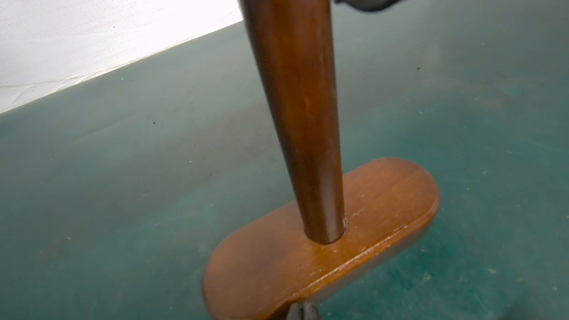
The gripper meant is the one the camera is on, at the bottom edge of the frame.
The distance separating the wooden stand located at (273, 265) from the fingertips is 0.024 metres.
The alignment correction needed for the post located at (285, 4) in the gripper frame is 0.004 metres to the left and 0.096 metres up.
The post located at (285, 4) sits 0.046 metres from the camera.
